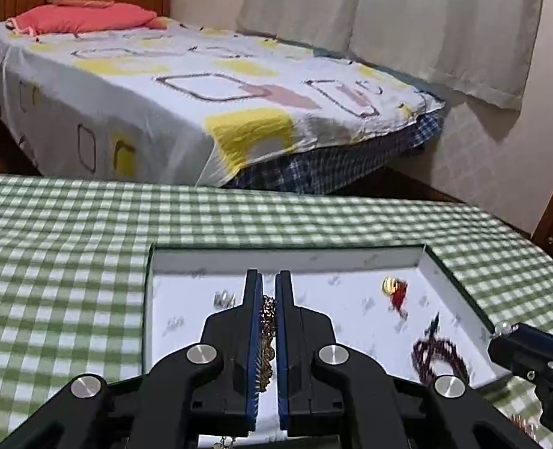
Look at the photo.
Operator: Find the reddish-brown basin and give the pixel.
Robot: Not found
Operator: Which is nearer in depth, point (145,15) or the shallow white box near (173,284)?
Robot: The shallow white box near (173,284)
